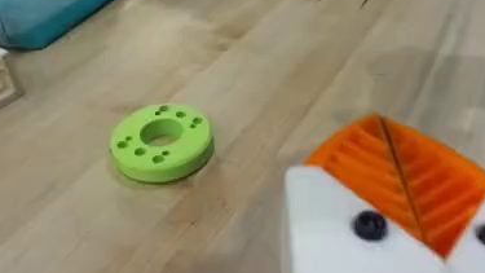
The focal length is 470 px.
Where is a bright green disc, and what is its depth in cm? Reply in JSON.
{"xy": [161, 137], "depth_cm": 43.6}
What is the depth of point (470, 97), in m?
0.49
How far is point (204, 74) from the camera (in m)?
0.53
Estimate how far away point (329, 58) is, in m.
0.55
